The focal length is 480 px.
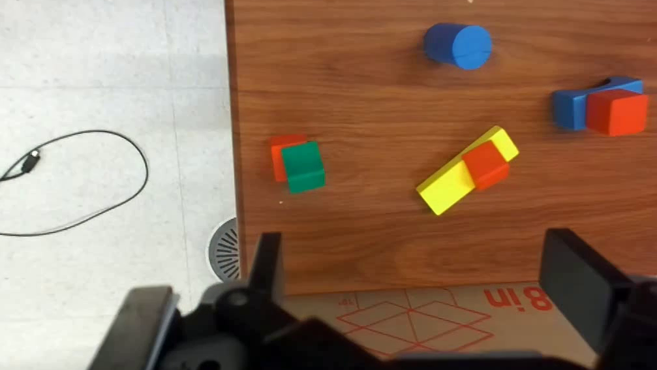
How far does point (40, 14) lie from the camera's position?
3.278ft

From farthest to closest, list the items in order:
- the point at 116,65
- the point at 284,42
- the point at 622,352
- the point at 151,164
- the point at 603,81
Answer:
the point at 151,164 > the point at 116,65 > the point at 603,81 > the point at 284,42 > the point at 622,352

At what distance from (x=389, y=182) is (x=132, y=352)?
13.83 inches

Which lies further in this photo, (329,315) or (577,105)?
(329,315)

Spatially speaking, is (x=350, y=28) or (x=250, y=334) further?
(x=350, y=28)

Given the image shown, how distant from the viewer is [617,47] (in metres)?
0.412

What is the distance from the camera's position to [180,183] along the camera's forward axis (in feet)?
3.814

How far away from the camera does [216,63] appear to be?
1080 mm

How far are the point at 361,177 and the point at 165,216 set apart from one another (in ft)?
2.885

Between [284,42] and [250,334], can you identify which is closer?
[250,334]

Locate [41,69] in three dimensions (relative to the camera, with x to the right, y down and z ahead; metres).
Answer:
(-0.614, -0.247, 1.034)

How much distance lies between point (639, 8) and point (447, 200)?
22.5 centimetres

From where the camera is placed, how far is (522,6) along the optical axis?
390 mm

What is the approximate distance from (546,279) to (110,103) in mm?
1097

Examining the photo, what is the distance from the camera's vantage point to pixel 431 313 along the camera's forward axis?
1.568ft

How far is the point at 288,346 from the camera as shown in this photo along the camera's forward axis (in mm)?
89

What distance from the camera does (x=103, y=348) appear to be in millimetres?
95

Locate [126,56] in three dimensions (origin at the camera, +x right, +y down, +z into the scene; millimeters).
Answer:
(-438, -279, 1050)

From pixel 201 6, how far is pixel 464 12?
792 millimetres

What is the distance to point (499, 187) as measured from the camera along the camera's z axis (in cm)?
44.8

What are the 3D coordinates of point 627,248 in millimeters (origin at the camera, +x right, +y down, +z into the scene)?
(305, 65, 485)

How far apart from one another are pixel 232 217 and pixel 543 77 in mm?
923

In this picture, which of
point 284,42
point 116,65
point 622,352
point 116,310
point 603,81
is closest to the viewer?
point 622,352
